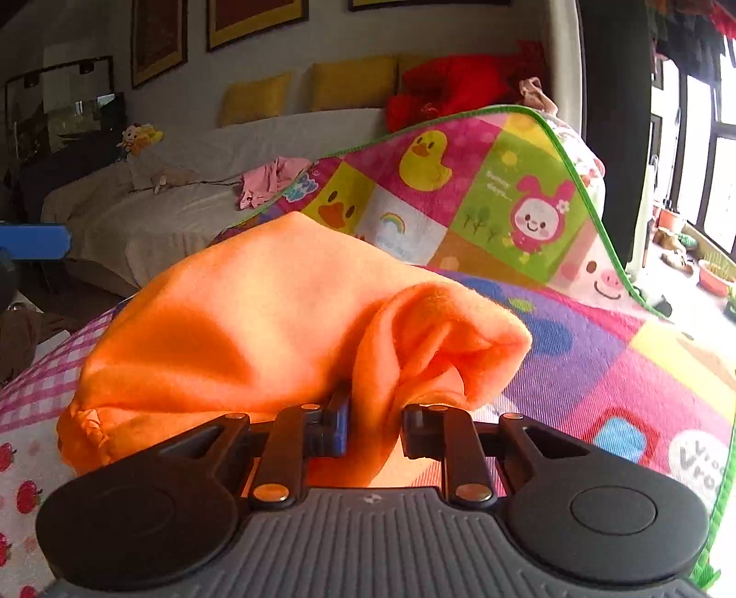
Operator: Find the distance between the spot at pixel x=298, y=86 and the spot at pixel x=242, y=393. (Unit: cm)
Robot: 163.5cm
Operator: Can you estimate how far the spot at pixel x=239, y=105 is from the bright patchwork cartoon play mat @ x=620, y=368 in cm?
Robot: 180.9cm
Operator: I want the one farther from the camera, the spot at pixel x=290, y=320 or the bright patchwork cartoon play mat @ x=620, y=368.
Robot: the bright patchwork cartoon play mat @ x=620, y=368
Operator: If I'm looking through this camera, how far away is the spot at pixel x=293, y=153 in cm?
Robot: 126.4cm
